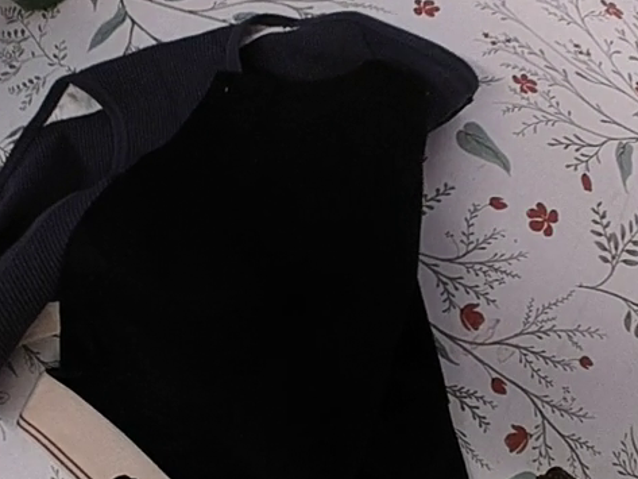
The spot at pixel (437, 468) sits 15.3 centimeters from the camera.
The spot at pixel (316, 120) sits 17.4 centimeters from the camera.
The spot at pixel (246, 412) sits 14.8 centimeters from the camera.
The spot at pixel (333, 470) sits 13.8 centimeters from the camera.
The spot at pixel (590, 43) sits 23.8 centimeters from the camera.
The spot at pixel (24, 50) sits 24.5 centimeters from the camera.
